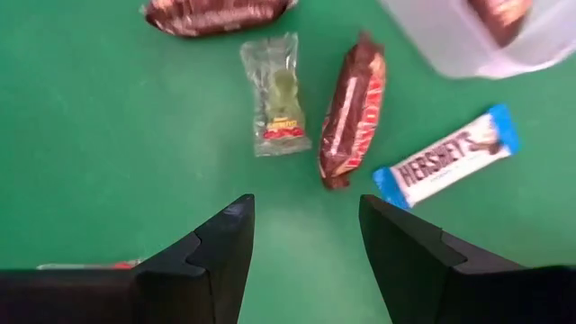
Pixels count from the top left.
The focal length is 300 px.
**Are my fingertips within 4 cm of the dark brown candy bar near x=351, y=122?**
No

